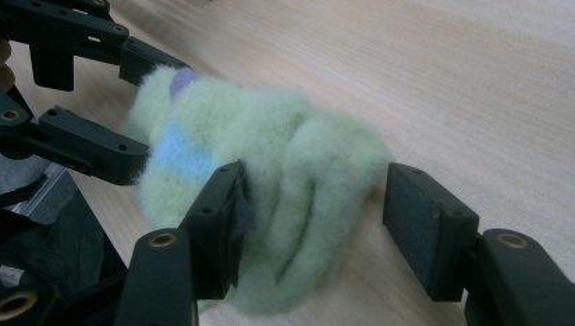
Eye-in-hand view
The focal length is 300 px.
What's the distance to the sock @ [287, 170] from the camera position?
It's roughly 89 mm from the lens.
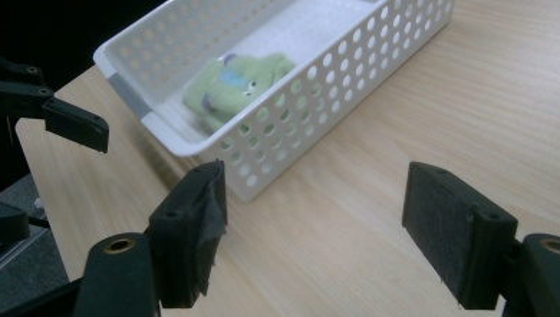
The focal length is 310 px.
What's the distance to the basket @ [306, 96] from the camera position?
It's roughly 216 mm from the lens.
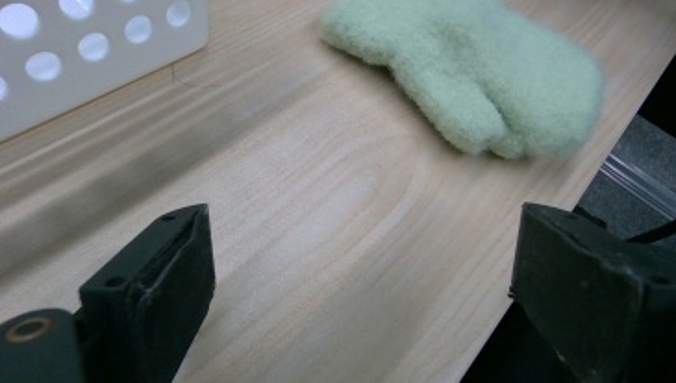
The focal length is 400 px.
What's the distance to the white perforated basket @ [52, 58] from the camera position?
It's roughly 113 mm from the lens.
